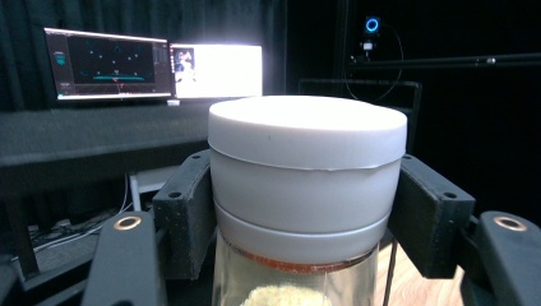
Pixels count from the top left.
Tell me how far into the scene the jar at column 306, row 185 sits, measured from the camera. No need to be exact.
Answer: 7 cm
Does pixel column 230, row 56 appear deeper in the image than pixel column 49, row 242?
Answer: yes
Tell me the distance from the viewpoint to pixel column 120, row 24. No need to be exact.
Answer: 212 cm
